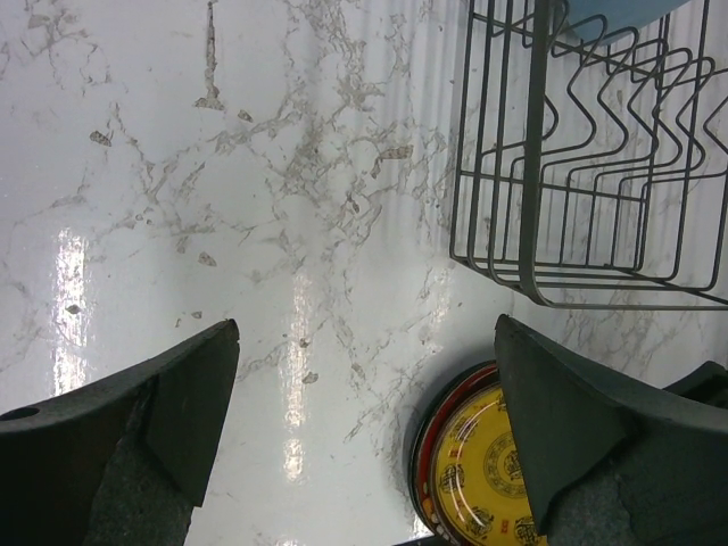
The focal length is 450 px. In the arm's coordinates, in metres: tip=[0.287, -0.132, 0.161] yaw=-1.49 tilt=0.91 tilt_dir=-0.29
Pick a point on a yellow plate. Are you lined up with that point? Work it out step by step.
Yellow plate: pixel (476, 478)
Where the gripper would land if lowered straight down: (268, 293)
Gap right in the image: about 0.156 m
Gap up in the image: about -0.151 m
Image right, in the arm's axes = (cos(yaw), sin(yaw)) = (cos(-1.49), sin(-1.49)) = (0.081, -0.997)
Image up, in the arm's axes = (-sin(yaw), cos(yaw)) = (0.997, 0.081)
Move = gap right * image right + gap up * image up = 0.156 * (0.081, -0.997) + (-0.151) * (0.997, 0.081) = (-0.138, -0.168) m
Target = tip + move = (0.287, -0.132) + (-0.138, -0.168) = (0.149, -0.300) m
Length of the move = sqrt((-0.138)^2 + (-0.168)^2) = 0.217 m
Lined up (within 0.02 m)? 0.217 >= 0.02, so no
